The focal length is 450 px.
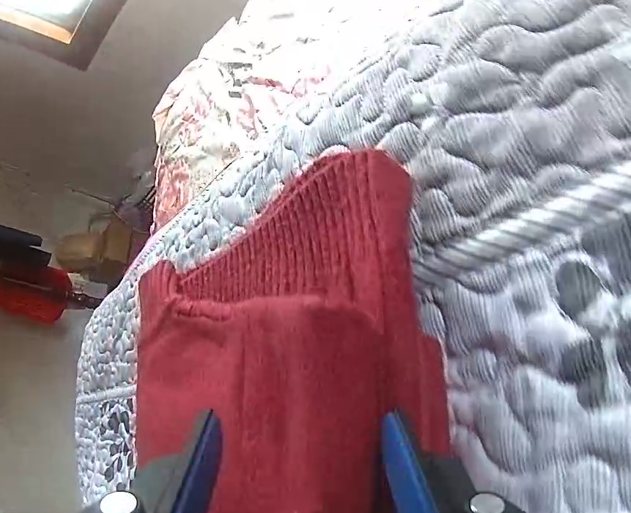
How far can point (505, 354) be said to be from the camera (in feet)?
0.465

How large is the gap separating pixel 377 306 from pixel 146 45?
2.009 m

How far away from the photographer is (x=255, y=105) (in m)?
0.911

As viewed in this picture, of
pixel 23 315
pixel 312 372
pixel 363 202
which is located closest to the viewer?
pixel 312 372

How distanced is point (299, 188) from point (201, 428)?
122mm

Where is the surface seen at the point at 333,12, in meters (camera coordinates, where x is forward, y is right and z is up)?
(0.793, 0.039, 0.480)

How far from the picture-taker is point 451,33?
17.0 cm

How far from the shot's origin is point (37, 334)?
6.886 ft

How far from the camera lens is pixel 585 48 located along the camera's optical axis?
0.393 ft

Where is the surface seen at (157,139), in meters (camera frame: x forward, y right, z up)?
(1.364, -0.502, 0.389)

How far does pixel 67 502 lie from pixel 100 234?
5.085ft

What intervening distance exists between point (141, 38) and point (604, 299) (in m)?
2.051

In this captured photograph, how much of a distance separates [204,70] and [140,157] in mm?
1211

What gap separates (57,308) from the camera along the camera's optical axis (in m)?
2.046

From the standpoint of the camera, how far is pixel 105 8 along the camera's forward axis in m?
1.540

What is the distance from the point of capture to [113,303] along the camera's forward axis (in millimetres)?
560

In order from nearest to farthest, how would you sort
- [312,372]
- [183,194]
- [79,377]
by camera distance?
1. [312,372]
2. [79,377]
3. [183,194]

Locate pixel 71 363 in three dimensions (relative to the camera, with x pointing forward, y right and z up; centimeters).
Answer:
(221.8, -137.6, -57.0)

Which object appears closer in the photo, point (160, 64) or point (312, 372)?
point (312, 372)

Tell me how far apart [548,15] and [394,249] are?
0.109 metres

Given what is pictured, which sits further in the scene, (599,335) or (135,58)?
(135,58)

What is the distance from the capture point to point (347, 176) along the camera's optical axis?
0.182 metres

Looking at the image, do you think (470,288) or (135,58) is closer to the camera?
(470,288)
